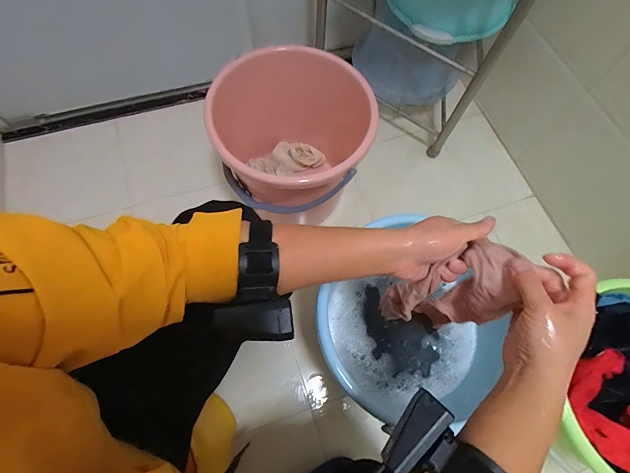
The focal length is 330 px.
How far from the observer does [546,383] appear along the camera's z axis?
0.855 ft

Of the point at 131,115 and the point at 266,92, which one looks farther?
the point at 131,115

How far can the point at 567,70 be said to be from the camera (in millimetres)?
712

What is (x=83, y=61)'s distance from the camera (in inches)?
32.25

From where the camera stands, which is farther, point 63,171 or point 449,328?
point 63,171

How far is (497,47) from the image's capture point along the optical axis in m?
0.646

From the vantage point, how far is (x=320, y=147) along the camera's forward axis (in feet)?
3.229

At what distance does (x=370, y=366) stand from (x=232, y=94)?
63.7 centimetres

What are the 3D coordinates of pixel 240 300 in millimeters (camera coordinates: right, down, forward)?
(-67, 57, 297)

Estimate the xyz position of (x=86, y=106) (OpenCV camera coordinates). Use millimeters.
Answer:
(-691, -393, 1005)

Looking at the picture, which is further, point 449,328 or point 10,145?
point 10,145

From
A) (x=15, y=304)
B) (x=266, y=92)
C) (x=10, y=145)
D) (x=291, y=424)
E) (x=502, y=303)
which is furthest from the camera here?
(x=10, y=145)

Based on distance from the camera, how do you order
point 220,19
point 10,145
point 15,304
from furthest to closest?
point 10,145, point 220,19, point 15,304

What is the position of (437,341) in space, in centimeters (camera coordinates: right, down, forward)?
(22.6, 19.5, 61.5)

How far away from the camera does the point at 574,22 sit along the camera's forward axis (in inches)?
25.57

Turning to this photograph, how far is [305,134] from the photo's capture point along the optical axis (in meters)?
0.942

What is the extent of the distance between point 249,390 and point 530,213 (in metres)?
0.859

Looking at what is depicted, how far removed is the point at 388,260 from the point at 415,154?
744mm

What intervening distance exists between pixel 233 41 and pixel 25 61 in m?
0.541

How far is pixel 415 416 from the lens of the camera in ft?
0.941

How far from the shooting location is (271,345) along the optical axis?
76.7 centimetres

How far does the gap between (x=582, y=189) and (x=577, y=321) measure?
2.254ft

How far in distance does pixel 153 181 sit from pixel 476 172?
1089mm
